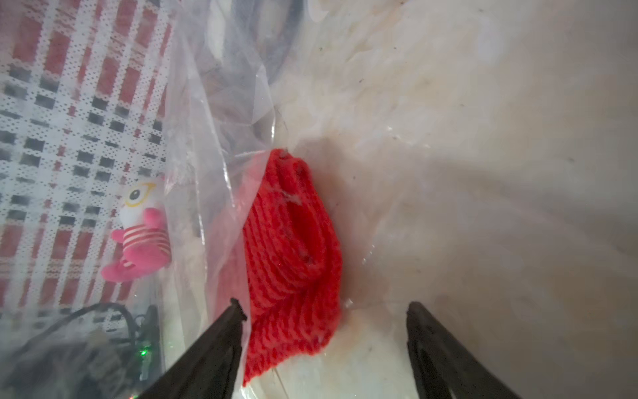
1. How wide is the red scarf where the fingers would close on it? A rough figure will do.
Roughly 6cm
